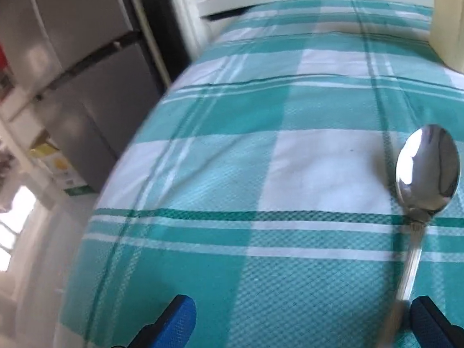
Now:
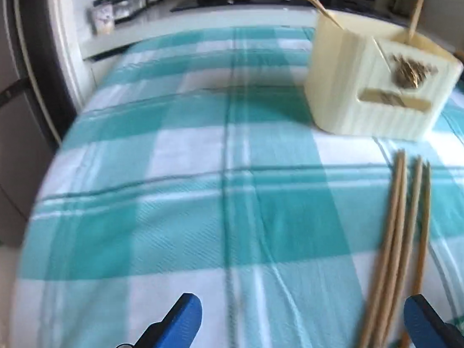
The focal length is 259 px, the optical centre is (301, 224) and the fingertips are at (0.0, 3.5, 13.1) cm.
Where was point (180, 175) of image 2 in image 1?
[330, 73]
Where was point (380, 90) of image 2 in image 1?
out of view
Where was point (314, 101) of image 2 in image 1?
[441, 45]
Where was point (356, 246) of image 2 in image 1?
out of view
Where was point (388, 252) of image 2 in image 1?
out of view
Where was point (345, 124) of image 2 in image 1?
out of view
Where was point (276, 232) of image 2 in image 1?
[426, 116]
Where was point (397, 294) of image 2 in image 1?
out of view
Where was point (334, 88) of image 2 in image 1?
[460, 30]
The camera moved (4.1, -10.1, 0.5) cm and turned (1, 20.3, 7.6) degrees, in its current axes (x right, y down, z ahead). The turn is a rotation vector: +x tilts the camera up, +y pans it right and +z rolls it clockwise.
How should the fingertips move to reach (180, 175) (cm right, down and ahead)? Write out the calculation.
In image 1: (330, 73)
Lens distortion: too large to triangulate
Depth ≈ 22.2 cm
Right of the camera ≈ -11.4 cm
Down from the camera ≈ -4.7 cm
From the fingertips = (right, down, depth) − fingertips = (-11.4, -4.7, 22.2) − (0.0, 3.5, 13.1) = (-11.4, -8.2, 9.1) cm
Between the fingers? no
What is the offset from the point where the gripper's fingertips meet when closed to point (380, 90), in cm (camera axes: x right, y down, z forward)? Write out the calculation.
In image 1: out of view, so can't triangulate
Depth ≈ 23.6 cm
Right of the camera ≈ 8.3 cm
Down from the camera ≈ -14.0 cm
From the fingertips = (right, down, depth) − fingertips = (8.3, -14.0, 23.6) − (0.0, 3.5, 13.1) = (8.3, -17.5, 10.5) cm
Between the fingers? no
